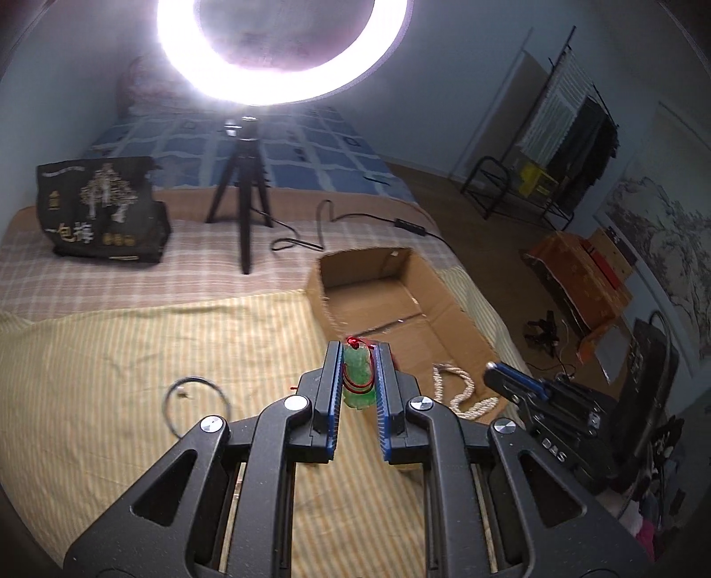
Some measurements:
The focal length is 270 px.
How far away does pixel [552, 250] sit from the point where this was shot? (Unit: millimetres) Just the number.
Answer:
1334
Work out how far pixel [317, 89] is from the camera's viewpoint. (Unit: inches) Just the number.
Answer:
10.0
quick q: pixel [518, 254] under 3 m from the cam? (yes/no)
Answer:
yes
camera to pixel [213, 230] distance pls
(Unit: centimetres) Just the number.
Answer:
38.2
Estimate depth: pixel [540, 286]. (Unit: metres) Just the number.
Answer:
1.391
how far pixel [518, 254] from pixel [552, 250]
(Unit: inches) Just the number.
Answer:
10.0
